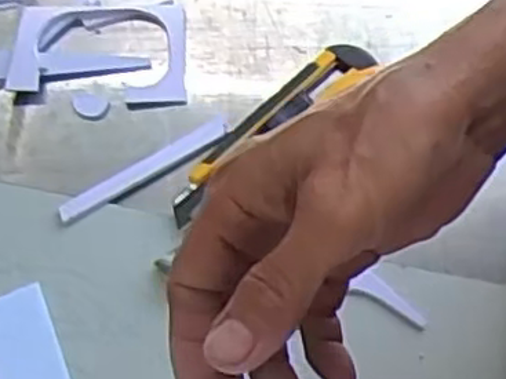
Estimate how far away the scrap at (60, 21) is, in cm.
55.7
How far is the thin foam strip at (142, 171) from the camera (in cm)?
53.4
